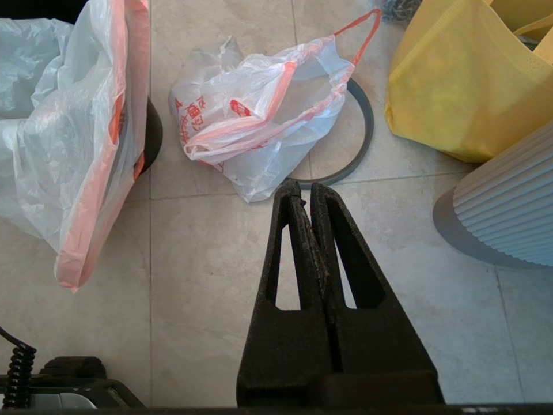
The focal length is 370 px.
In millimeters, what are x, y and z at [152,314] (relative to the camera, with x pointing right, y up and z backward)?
(-212, -183, -636)

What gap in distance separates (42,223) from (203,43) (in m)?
0.480

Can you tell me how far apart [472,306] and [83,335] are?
670 mm

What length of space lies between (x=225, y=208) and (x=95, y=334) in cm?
30.7

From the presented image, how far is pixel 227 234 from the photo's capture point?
666 millimetres

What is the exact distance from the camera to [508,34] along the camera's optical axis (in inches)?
15.78

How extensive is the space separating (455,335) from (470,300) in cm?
6.6

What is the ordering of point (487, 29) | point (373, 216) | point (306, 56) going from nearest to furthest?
point (487, 29) < point (306, 56) < point (373, 216)

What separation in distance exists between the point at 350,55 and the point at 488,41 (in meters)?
0.342

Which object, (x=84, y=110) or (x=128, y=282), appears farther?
(x=128, y=282)

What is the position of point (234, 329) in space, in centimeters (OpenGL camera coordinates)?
(-7.2, -20.7, -62.7)

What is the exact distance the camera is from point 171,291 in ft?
2.119

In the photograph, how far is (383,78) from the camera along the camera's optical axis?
723 mm

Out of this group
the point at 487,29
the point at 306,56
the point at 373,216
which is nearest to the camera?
the point at 487,29

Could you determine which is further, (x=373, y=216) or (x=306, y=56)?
(x=373, y=216)

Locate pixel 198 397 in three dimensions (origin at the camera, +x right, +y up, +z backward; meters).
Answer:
(-0.128, -0.310, -0.602)

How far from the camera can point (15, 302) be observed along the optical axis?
2.126ft

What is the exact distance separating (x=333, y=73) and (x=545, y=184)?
0.348 meters

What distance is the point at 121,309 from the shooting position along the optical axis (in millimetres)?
640

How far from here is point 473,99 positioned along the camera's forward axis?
53.1 cm

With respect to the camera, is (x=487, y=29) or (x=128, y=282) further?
(x=128, y=282)

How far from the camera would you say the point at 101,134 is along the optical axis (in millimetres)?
407

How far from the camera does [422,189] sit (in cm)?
67.6
